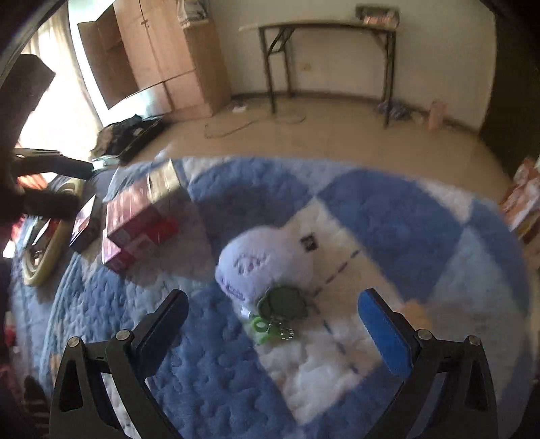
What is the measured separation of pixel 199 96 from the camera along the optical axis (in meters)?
1.401

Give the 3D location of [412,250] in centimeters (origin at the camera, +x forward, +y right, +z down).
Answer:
(14.5, 12.0, 1.5)

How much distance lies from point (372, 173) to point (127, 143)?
1.896 meters

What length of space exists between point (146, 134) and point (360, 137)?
5.547 feet

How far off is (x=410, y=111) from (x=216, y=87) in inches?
64.76

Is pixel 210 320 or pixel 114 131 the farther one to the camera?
pixel 114 131

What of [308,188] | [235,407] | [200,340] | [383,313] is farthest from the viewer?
[308,188]

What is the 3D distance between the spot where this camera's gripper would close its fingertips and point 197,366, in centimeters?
8.7

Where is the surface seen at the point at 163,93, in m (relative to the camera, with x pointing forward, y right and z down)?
(1.385, -0.906, -1.211)

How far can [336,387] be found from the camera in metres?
0.106

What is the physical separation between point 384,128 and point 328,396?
155.5cm

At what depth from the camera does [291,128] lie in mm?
1271

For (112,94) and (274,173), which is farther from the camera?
(112,94)

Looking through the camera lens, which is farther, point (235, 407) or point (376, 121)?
point (376, 121)

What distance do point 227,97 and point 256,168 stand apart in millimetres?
1899

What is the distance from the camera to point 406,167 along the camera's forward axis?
947mm

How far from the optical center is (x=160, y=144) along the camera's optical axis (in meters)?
1.494

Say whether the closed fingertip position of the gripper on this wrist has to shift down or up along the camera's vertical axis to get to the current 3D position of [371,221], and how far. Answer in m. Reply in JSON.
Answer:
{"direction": "up", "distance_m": 0.046}

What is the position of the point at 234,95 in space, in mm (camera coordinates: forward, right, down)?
(1703, -315, -1310)

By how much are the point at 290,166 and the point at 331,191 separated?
2.20 inches

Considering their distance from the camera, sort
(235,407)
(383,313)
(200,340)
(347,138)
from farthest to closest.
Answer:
1. (347,138)
2. (200,340)
3. (235,407)
4. (383,313)

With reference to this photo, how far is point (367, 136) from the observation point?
3.732 feet

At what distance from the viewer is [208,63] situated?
1256mm

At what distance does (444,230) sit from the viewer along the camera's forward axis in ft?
0.477

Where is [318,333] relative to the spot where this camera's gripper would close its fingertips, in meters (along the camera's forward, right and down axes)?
(0.003, 0.034, 0.034)

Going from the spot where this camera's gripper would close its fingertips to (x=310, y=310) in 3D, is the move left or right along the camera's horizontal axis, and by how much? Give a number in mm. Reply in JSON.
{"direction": "right", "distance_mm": 29}

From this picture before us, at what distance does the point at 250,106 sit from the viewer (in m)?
1.567
